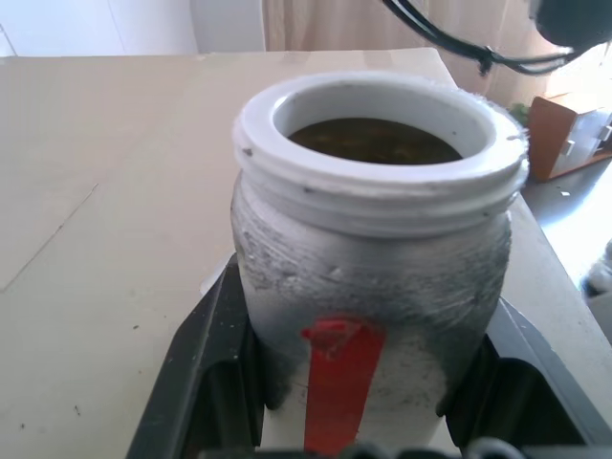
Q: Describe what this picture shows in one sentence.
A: A scuffed white container with a strip of red tape on its front is held between black gripper fingers above a pale, cream-coloured surface.
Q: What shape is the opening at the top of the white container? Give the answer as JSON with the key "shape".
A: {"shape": "round"}
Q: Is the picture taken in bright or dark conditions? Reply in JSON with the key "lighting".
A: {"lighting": "bright"}
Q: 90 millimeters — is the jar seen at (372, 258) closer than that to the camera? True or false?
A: True.
